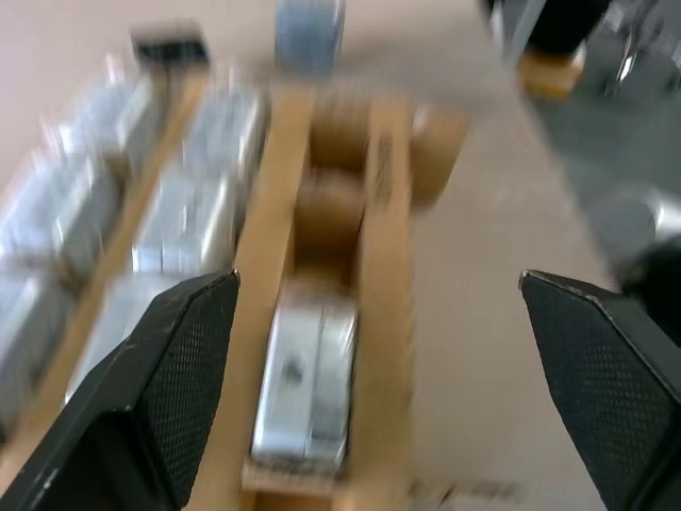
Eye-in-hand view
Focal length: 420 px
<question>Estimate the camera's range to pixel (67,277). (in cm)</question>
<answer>12.4</answer>
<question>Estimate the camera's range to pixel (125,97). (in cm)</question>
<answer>16.6</answer>
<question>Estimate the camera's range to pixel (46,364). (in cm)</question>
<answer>11.4</answer>
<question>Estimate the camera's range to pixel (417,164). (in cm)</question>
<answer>19.5</answer>
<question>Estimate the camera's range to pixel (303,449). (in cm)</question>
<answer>10.1</answer>
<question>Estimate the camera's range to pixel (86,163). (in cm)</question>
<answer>14.4</answer>
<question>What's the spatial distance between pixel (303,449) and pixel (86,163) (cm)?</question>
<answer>12.1</answer>
